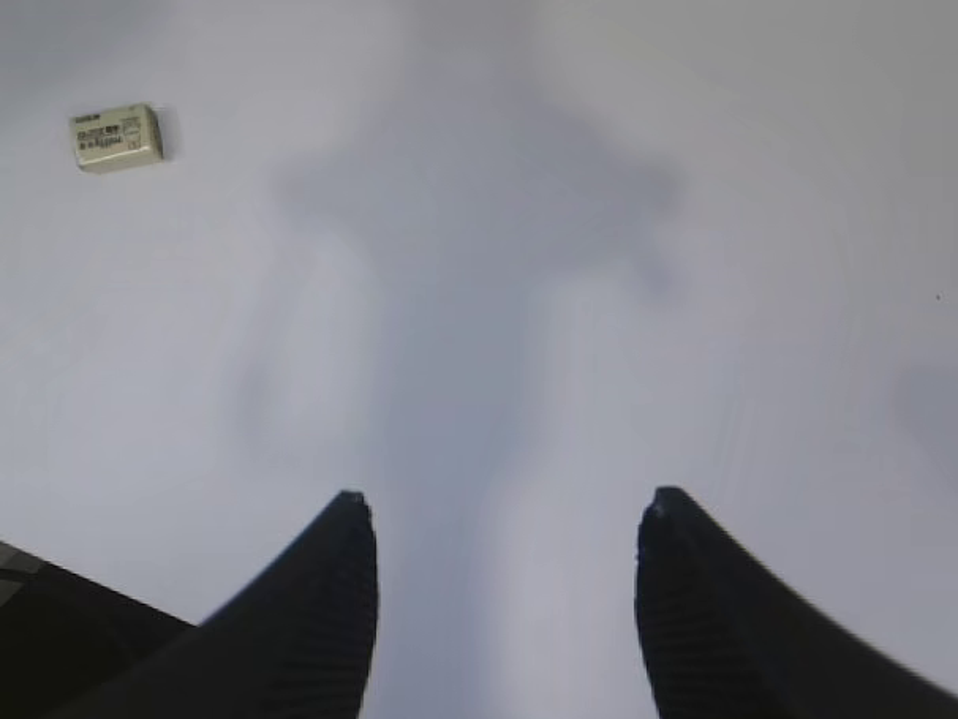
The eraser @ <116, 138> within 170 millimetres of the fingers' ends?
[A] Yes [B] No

[B]

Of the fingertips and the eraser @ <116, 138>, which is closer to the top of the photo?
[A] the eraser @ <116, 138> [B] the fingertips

[A]

